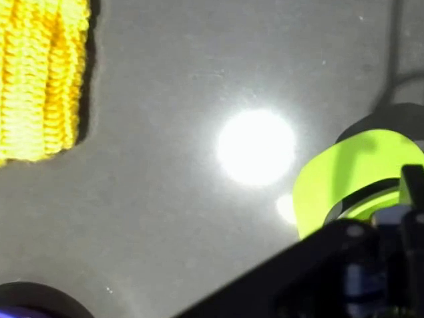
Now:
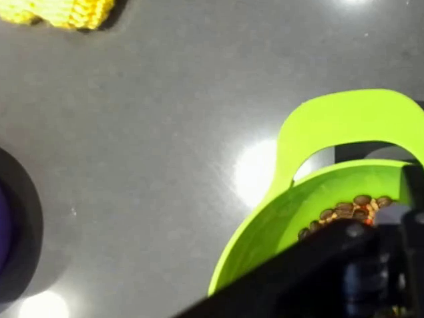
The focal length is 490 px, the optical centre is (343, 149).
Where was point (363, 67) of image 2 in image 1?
[334, 92]
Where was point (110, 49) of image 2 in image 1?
[93, 157]
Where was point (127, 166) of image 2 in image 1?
[156, 255]
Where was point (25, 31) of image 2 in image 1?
[4, 171]
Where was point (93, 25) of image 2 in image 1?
[69, 145]
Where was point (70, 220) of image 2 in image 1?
out of view
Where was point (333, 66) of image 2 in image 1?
[306, 101]
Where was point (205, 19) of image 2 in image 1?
[171, 99]
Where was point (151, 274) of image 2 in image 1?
out of view
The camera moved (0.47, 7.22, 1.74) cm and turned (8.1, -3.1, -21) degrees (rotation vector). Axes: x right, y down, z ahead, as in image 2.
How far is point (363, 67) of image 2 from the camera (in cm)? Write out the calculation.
In image 1: (334, 92)
Lens distortion: small
With the camera's turn undone = (334, 92) rotated by (-8.1, 3.1, 21) degrees = (368, 165)
Parallax in y = 165 − 67 = 98 px
Pixels from centre = 165 − 149 = 16 px
Depth = (focal length × move down − pixels from centre × move ahead) / parallax = (490 × 7.22 − 16 × 1.74) / 98 = (3537.8 − 27.84) / 98 = 3509.96 / 98 = 35.8 cm
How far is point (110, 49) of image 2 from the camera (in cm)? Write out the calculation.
In image 1: (93, 157)
Lens distortion: small
With the camera's turn undone = (93, 157) rotated by (-8.1, 3.1, 21) degrees = (126, 141)
Parallax in y = 141 − 49 = 92 px
Pixels from centre = 141 − 149 = -8 px
Depth = (focal length × move down − pixels from centre × move ahead) / parallax = (490 × 7.22 − (-8) × 1.74) / 92 = (3537.8 − (-13.92)) / 92 = 3551.72 / 92 = 38.6 cm
